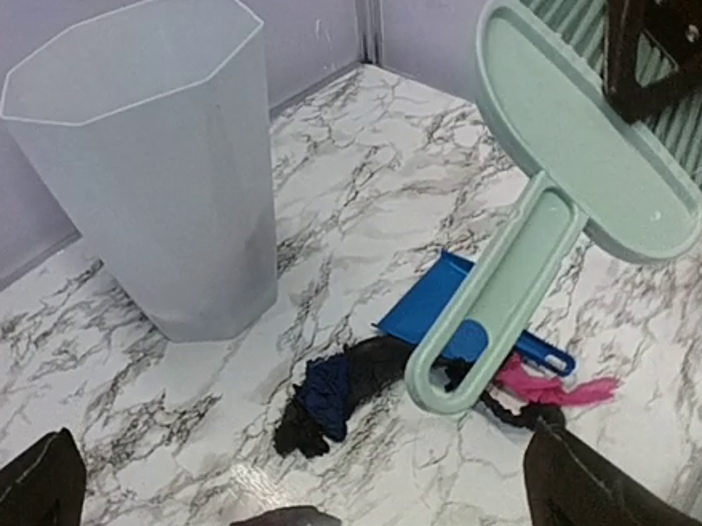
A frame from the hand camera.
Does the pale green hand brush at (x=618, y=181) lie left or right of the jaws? right
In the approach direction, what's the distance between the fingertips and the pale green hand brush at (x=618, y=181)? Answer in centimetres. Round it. 9
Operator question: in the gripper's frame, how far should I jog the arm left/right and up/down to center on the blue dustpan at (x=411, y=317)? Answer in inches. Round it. right by 4, down by 9
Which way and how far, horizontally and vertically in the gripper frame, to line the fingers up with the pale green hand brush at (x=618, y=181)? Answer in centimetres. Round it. right by 11, up by 2
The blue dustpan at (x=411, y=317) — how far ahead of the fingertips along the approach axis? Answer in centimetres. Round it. 35
